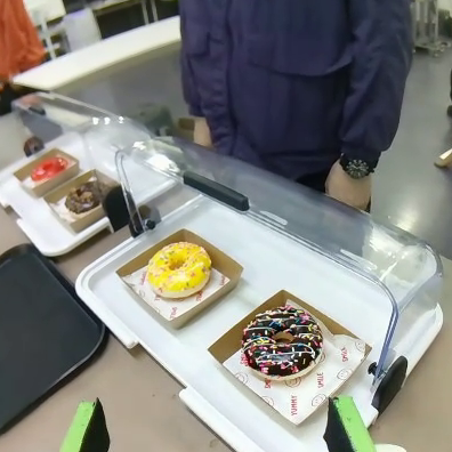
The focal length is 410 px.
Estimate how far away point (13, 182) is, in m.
0.880
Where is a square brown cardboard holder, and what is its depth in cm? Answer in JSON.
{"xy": [223, 263], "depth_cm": 58.3}
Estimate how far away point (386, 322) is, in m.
0.499
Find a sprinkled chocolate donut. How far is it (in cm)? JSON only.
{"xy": [283, 338], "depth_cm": 46.1}
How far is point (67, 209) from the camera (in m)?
0.736
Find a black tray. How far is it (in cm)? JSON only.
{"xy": [11, 332], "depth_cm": 56.1}
